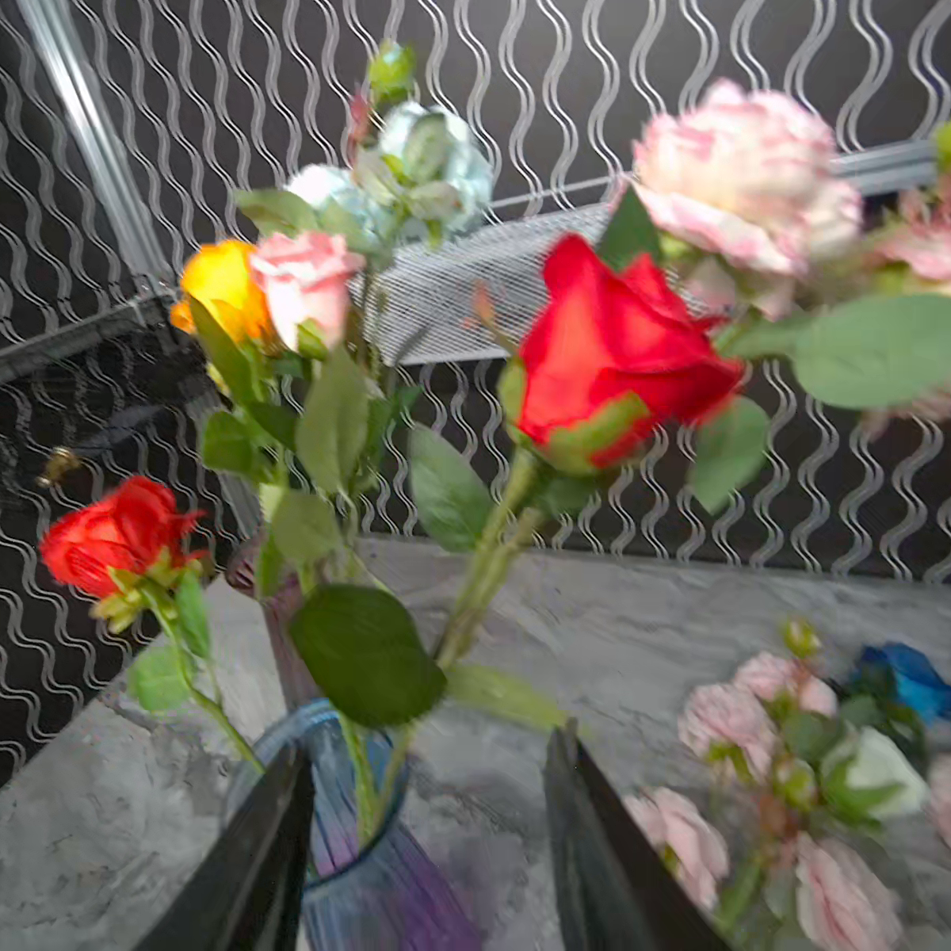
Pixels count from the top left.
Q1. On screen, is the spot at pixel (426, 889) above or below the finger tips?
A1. below

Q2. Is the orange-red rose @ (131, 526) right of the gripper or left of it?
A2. left

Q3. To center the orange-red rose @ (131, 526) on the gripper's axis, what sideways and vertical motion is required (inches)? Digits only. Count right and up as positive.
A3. -6.7, -2.8

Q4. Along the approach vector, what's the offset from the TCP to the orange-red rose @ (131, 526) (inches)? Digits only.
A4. 7.4

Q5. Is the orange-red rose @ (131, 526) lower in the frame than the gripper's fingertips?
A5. no

